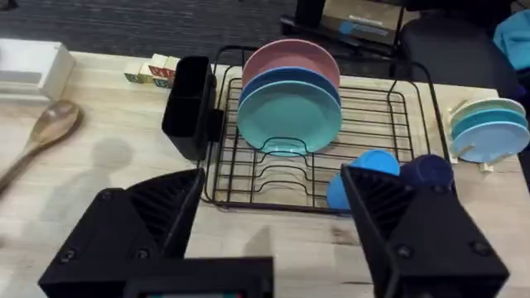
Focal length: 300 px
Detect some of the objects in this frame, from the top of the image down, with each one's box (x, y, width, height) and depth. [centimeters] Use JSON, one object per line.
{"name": "pink plate", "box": [243, 39, 97, 49], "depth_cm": 50.7}
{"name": "white plastic box", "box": [0, 39, 75, 61], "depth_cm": 56.9}
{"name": "black dish rack", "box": [198, 46, 245, 168], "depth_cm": 62.4}
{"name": "wooden letter block", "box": [149, 54, 19, 23], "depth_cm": 58.4}
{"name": "black utensil holder", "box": [161, 56, 62, 105], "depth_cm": 53.9}
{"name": "wooden letter block", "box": [164, 56, 14, 22], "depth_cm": 58.3}
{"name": "wooden letter block", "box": [124, 62, 18, 22], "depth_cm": 60.9}
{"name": "wooden letter block", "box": [138, 62, 15, 22], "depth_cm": 61.0}
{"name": "blue plate", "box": [238, 66, 103, 39], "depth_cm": 46.4}
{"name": "wooden letter block", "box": [153, 77, 18, 12], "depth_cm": 61.7}
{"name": "blue plate", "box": [238, 81, 103, 75], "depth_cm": 52.7}
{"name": "wooden spoon", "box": [0, 101, 81, 92], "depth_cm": 57.3}
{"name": "blue plate", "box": [451, 109, 77, 30], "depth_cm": 52.0}
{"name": "blue plate", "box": [451, 122, 79, 40], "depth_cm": 53.4}
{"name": "light blue cup", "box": [326, 150, 74, 59], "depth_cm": 40.5}
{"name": "dark blue cup", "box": [399, 155, 55, 32], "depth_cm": 40.5}

